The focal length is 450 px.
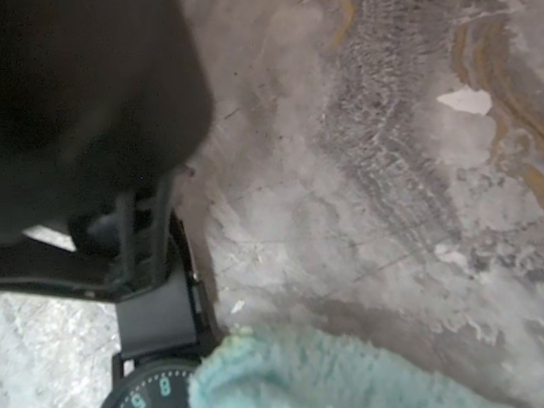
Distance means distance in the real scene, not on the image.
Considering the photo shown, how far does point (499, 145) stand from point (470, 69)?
2.1 cm

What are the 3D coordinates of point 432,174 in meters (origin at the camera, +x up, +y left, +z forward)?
(0.008, -0.041, 0.123)

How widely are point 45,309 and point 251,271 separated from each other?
0.198 feet

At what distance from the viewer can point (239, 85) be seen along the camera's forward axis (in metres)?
0.13

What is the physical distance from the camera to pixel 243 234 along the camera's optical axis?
0.12 m

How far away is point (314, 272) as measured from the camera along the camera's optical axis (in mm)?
121

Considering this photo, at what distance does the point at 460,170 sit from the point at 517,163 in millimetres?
14

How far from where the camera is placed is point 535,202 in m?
0.12

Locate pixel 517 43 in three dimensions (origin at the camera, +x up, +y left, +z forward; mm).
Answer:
(40, -65, 126)

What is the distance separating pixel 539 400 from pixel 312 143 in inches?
3.06

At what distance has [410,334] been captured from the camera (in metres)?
0.12

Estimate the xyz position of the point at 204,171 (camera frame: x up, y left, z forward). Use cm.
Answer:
(0.9, 2.0, 12.6)

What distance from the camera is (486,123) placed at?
124mm

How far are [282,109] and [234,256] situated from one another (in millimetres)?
41

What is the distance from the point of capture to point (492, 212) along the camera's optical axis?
0.12 metres

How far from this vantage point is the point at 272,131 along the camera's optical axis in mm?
126

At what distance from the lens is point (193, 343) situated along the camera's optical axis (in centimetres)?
11.4
